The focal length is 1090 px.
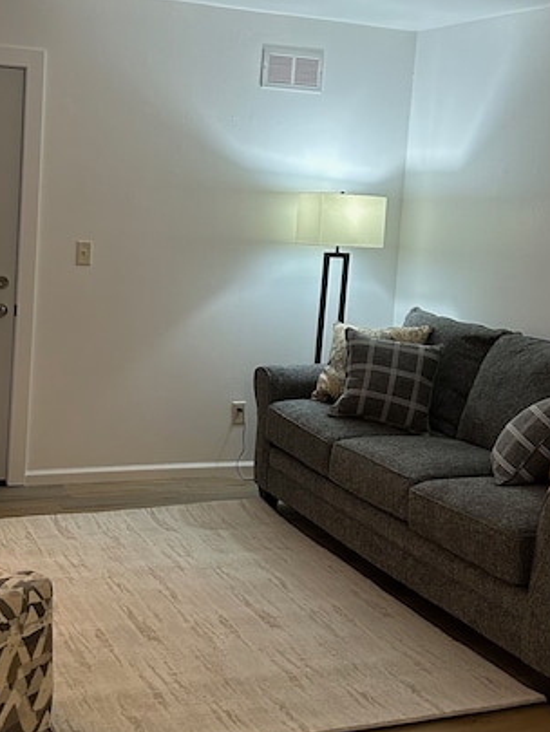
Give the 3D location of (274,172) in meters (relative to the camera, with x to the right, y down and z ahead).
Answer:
(0.00, -0.99, 5.54)

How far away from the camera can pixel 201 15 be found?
17.2 ft

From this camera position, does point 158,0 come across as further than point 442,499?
Yes

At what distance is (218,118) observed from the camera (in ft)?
17.6

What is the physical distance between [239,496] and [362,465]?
3.87 feet

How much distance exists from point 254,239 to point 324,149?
24.1 inches

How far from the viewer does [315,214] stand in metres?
5.28

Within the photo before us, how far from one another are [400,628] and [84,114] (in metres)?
2.75

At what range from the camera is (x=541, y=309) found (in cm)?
492

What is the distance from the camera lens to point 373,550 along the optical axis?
170 inches

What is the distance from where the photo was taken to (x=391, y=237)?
19.7 feet

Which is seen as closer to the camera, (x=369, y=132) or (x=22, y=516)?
(x=22, y=516)

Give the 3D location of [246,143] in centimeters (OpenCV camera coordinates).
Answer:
(-14, -113, 545)

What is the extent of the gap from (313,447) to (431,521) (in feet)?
2.97

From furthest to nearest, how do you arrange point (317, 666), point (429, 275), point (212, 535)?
point (429, 275)
point (212, 535)
point (317, 666)

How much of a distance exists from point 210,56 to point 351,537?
2439 millimetres

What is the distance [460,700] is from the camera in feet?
11.2

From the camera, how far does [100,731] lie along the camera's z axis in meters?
3.04

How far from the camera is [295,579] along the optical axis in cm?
428

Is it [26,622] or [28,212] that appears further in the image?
[28,212]

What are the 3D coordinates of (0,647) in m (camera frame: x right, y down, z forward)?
(-0.67, 0.68, 2.65)

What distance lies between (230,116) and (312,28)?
2.12 ft

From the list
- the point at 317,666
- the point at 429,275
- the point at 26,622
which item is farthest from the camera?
the point at 429,275
